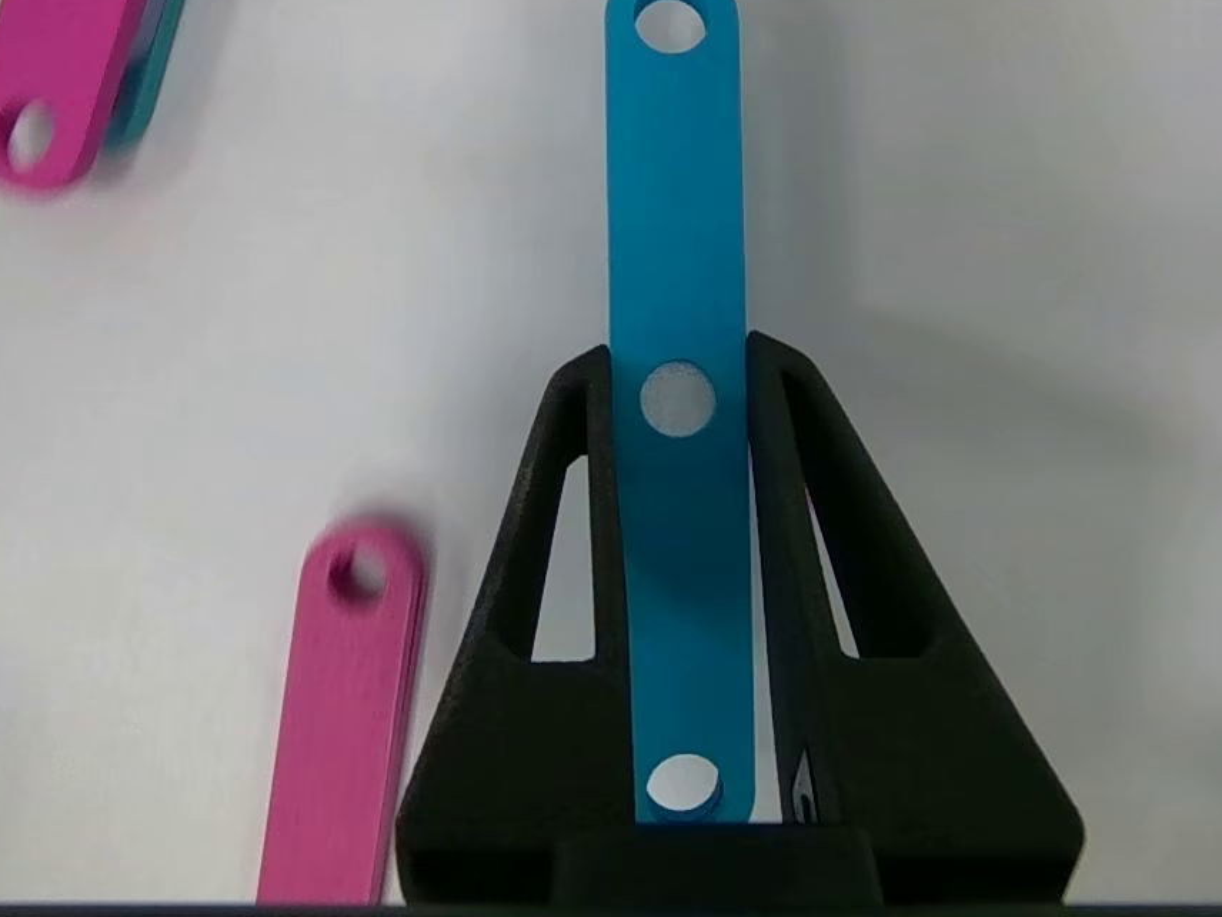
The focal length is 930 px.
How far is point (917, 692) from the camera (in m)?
0.080
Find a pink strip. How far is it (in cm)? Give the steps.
Location: (336, 776)
Edges: (283, 706), (407, 723)
Apparent size = sqrt((407 - 283)^2 + (723 - 706)^2) = 125 px
Real size ≈ 1.9 cm
Depth = focal length * real size / apparent size = 930 * 1.9 / 125 = 14.1 cm
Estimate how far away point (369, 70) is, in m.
0.145
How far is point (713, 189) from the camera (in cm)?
12.6
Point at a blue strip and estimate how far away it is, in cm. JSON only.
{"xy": [673, 90], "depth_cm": 12.6}
